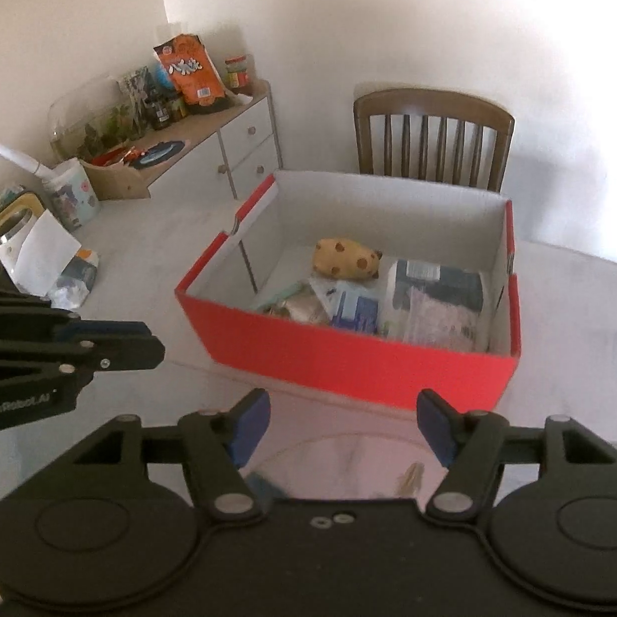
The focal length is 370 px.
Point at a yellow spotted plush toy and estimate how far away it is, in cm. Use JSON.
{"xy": [337, 258], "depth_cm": 40.8}
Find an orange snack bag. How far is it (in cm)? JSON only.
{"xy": [188, 64], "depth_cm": 78.3}
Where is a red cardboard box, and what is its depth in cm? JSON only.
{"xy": [401, 217], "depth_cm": 41.8}
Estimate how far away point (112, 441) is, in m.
0.074
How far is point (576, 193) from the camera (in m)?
0.984
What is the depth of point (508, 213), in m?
0.346
